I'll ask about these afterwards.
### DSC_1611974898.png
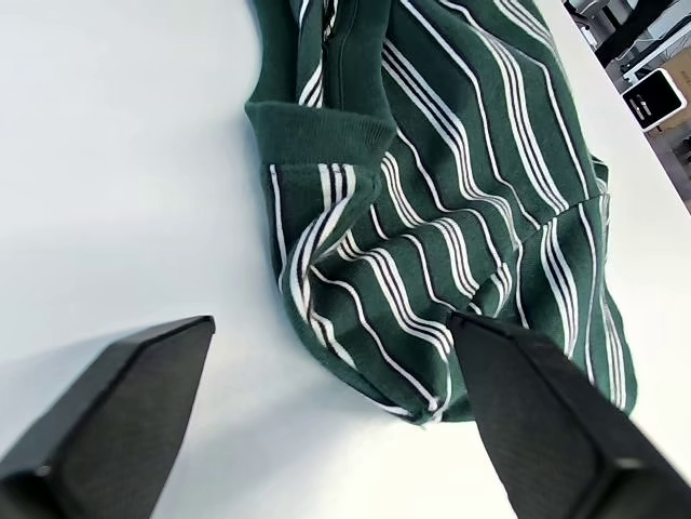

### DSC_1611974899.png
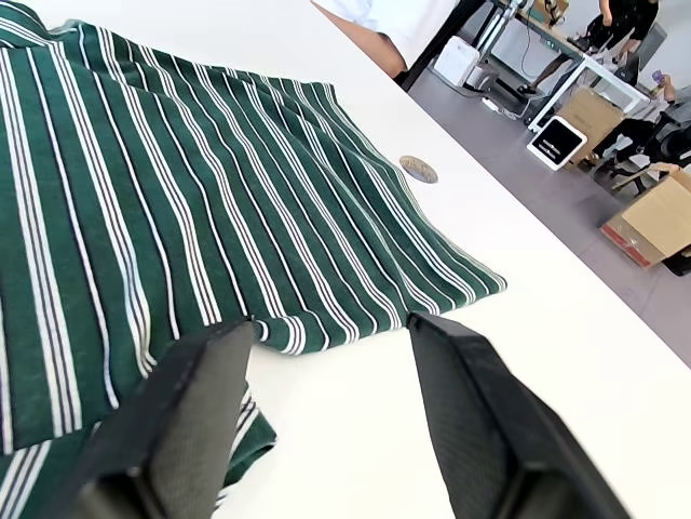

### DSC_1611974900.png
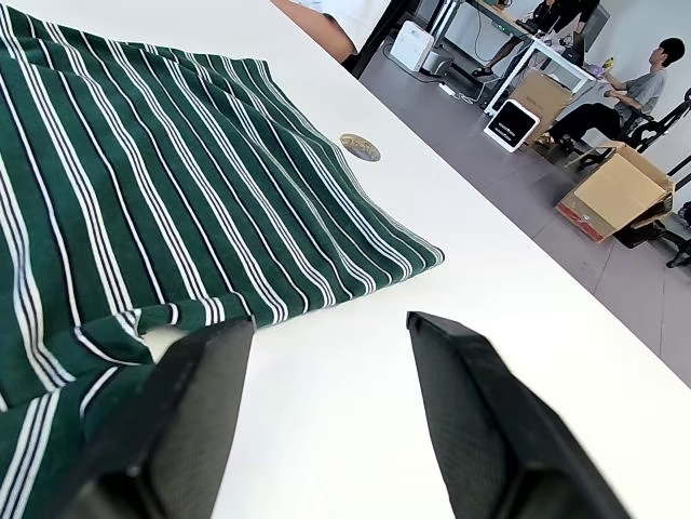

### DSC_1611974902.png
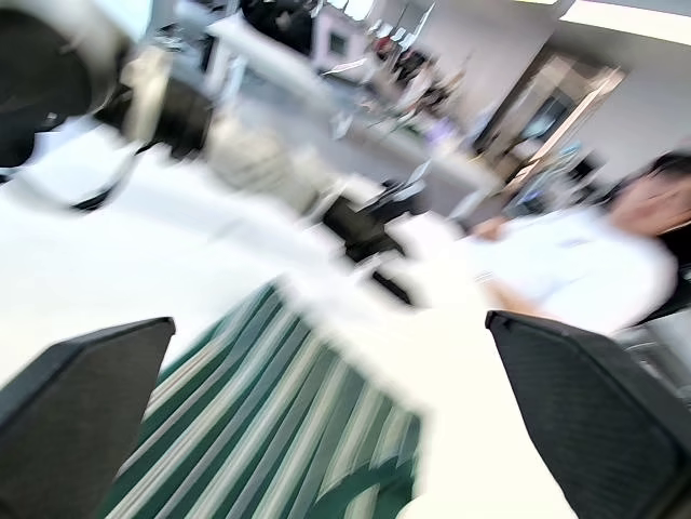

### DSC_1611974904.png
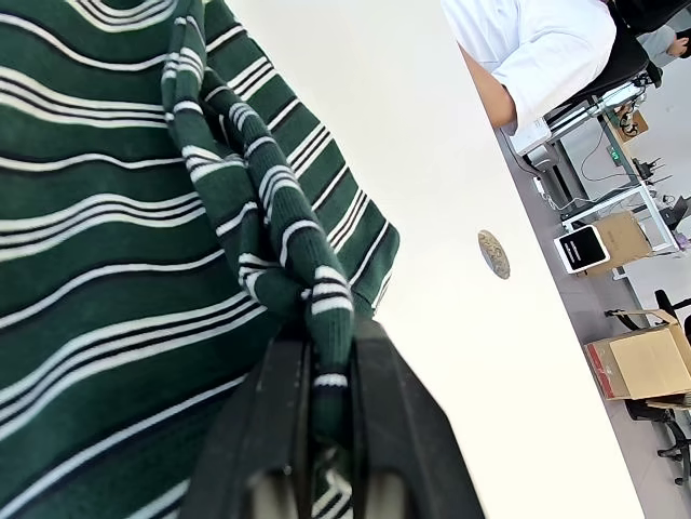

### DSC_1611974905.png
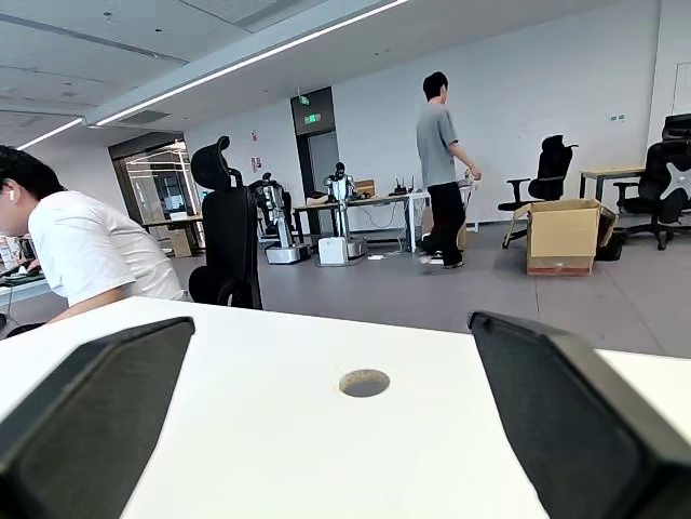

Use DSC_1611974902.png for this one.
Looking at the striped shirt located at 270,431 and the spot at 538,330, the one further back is the striped shirt located at 270,431.
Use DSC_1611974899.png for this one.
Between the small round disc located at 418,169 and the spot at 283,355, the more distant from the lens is the small round disc located at 418,169.
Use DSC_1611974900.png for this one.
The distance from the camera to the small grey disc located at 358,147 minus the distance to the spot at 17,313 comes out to 24.5 cm.
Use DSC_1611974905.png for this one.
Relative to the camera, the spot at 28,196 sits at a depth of 93.6 cm.
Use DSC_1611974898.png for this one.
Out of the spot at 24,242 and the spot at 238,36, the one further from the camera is the spot at 238,36.
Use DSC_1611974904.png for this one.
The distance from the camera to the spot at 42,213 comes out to 9.9 cm.
